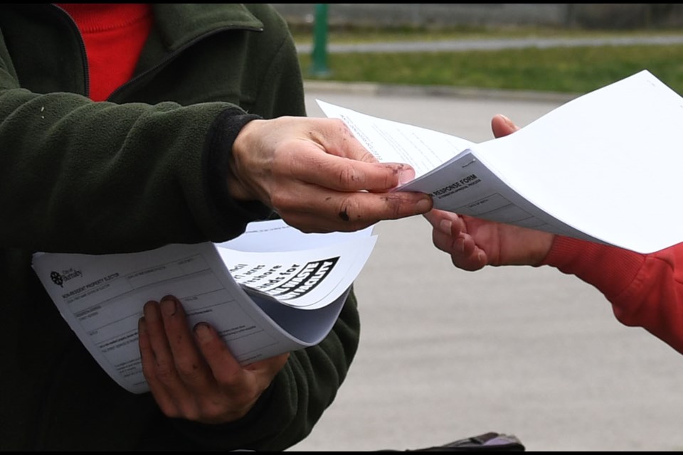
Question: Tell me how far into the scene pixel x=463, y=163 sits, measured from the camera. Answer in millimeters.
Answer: The camera is 1220 millimeters from pixel x=463, y=163.

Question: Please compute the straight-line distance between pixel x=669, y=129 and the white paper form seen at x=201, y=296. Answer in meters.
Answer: Close to 0.394 meters.

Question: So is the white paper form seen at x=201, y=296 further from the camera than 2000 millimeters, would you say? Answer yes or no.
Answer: no

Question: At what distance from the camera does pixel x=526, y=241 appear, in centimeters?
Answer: Roughly 176.9 centimeters from the viewpoint.

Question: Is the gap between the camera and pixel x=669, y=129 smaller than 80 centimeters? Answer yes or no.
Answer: no

